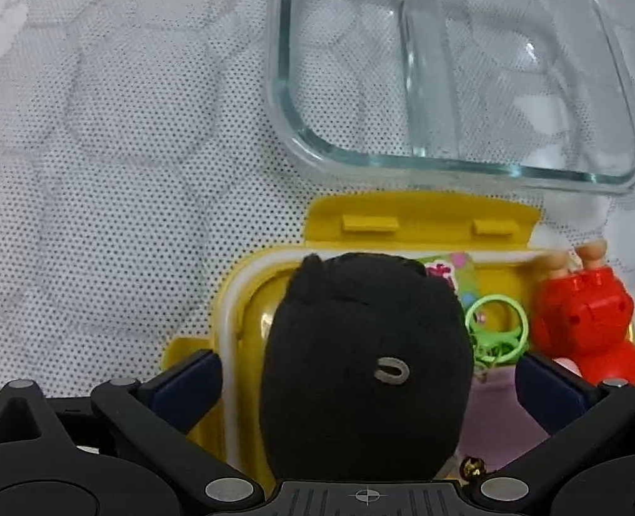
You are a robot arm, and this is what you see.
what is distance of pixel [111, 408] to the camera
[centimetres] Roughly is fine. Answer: 9 centimetres.
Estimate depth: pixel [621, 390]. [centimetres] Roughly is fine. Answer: 8 centimetres.
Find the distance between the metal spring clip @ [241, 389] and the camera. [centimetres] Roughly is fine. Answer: Not found.
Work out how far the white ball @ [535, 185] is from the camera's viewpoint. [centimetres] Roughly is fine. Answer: Not in the image.
